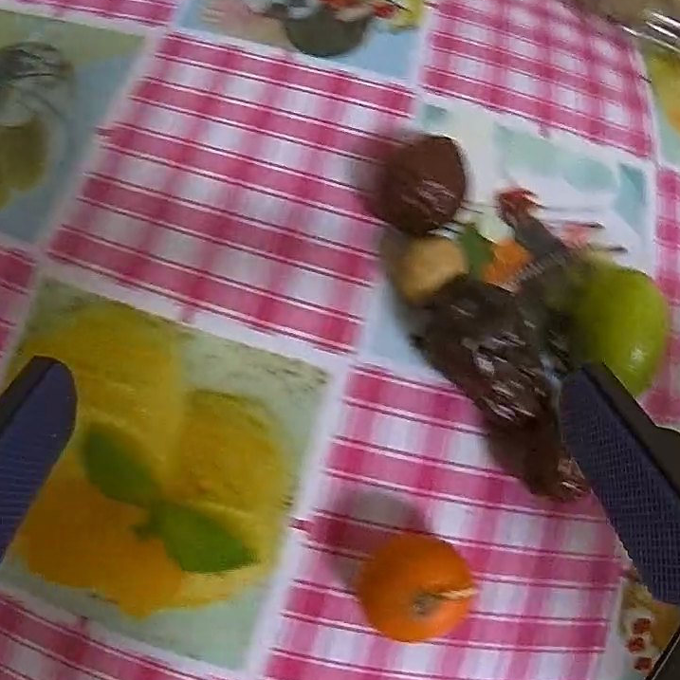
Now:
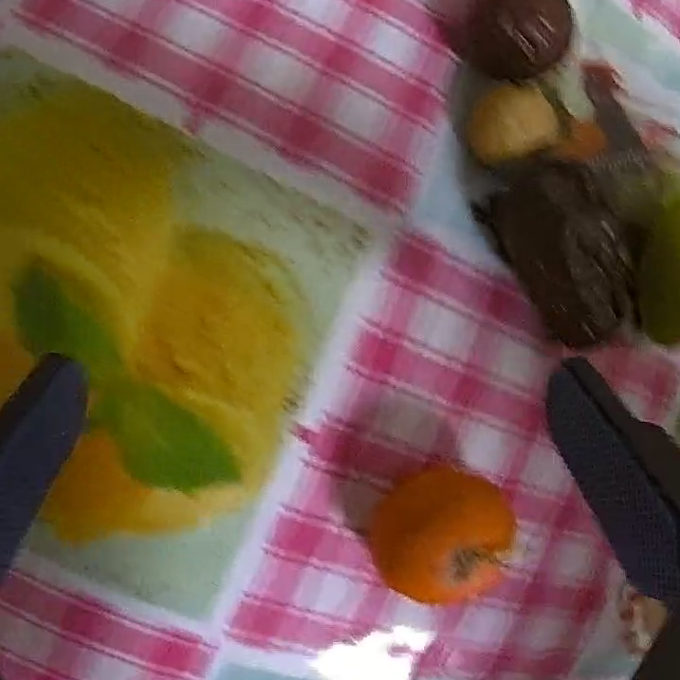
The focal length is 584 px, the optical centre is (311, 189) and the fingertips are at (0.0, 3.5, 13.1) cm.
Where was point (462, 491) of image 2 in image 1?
[420, 551]
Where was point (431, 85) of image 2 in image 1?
[363, 250]
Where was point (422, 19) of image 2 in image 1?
[350, 198]
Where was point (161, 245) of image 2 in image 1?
[175, 404]
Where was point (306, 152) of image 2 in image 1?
[272, 322]
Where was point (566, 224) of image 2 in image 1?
[463, 337]
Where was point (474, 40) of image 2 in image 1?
[388, 207]
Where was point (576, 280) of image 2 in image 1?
[491, 380]
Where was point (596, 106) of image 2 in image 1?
[513, 227]
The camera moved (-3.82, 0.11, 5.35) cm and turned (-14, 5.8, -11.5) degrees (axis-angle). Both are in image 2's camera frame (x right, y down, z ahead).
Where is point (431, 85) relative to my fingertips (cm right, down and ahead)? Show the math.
Same point in image 1: (363, 250)
Lens distortion: small
Corrected for the turn = (363, 250) rotated by (14, -5.8, 11.5) degrees = (305, 111)
Parallax in x = 305 - 431 = -126 px
Pixels from centre = 305 - 311 = -6 px
Depth = (focal length * move right - pixels from centre * move ahead) / parallax = (584 * (-3.82) - (-6) * 5.35) / (-126) = (-2230.88 - (-32.1)) / (-126) = -2198.78 / (-126) = 17.5 cm
Right of the camera = (x - centre x) * depth / focal length = (431 - 311) * 17.5 / 584 = 3.6 cm
Down from the camera = (y - centre y) * depth / focal length = (85 - 189) * 17.5 / 584 = -3.1 cm
Offset = (right, down, depth) - fingertips = (3.6, -3.1, 17.5) - (0.0, 3.5, 13.1) = (3.6, -6.6, 4.4) cm
Between the fingers? no
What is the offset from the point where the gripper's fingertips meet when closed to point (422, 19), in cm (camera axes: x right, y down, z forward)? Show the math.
Same point in image 1: (350, 198)
Lens distortion: small
Corrected for the turn = (350, 198) rotated by (14, -5.8, 11.5) degrees = (303, 56)
Parallax in x = 303 - 422 = -119 px
Pixels from centre = 303 - 311 = -8 px
Depth = (focal length * move right - pixels from centre * move ahead) / parallax = (584 * (-3.82) - (-8) * 5.35) / (-119) = (-2230.88 - (-42.8)) / (-119) = -2188.08 / (-119) = 18.4 cm
Right of the camera: about 3.6 cm
Down from the camera: about -5.6 cm
Offset = (right, down, depth) - fingertips = (3.6, -5.6, 18.4) - (0.0, 3.5, 13.1) = (3.6, -9.1, 5.3) cm
Between the fingers? no
